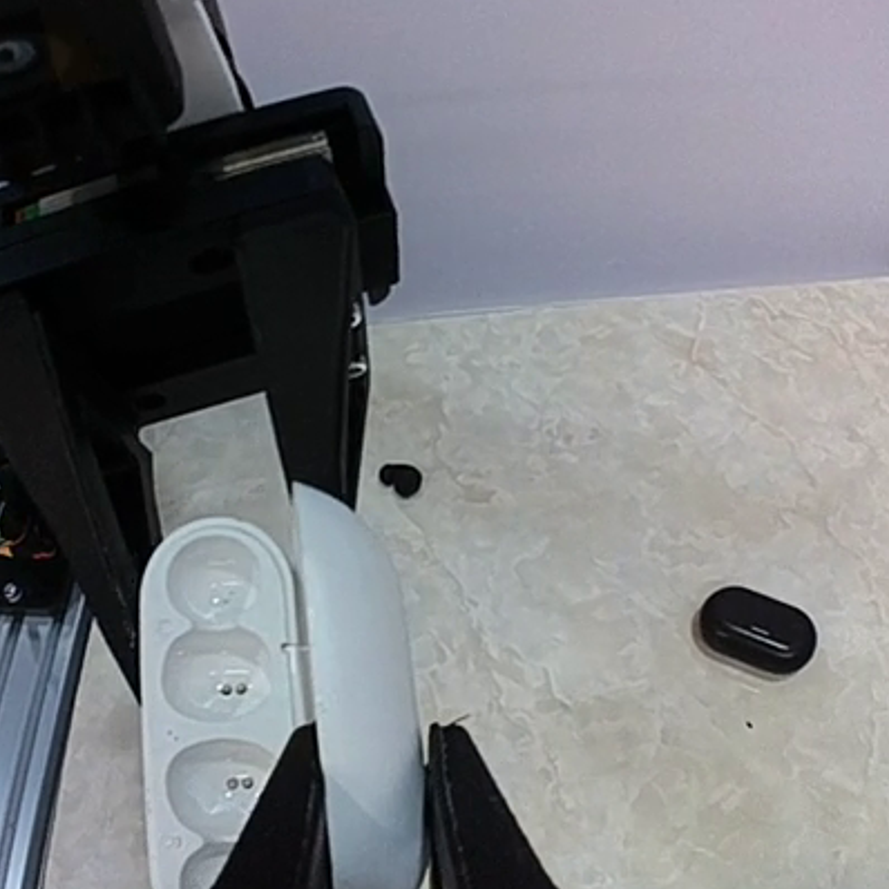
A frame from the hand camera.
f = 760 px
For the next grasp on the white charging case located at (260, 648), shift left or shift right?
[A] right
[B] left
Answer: B
